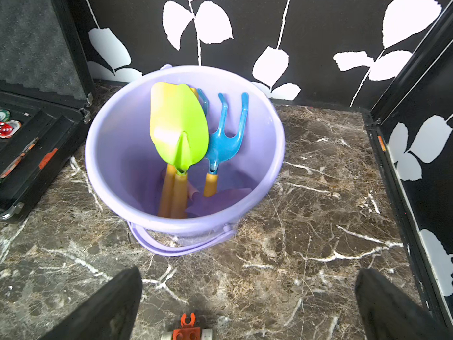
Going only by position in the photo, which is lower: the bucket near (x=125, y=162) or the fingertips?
The fingertips.
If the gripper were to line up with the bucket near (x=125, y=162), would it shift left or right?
Left.
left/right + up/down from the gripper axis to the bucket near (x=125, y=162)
6.0 in left, then 1.8 in down.
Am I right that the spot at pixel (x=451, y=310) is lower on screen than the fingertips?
Yes.
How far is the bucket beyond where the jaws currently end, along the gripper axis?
6.9 in.
